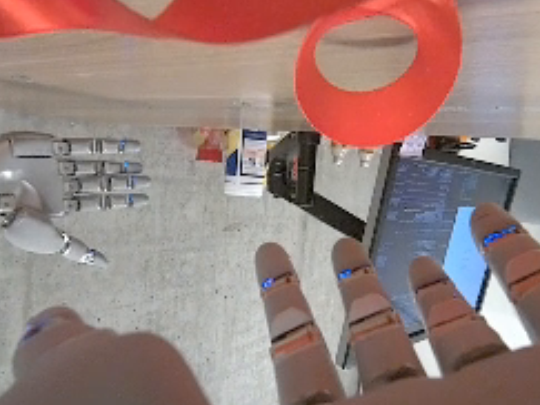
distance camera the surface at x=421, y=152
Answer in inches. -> About 33.4 in.
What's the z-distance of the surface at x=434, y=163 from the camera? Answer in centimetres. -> Looks like 90.6 cm.
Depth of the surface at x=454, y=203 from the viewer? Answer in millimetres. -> It's about 1008 mm away.
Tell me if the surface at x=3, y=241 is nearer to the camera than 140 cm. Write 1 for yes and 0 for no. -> 1
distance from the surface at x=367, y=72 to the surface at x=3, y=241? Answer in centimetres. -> Just about 93.4 cm.
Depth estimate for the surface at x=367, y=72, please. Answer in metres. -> It's about 0.337 m away.
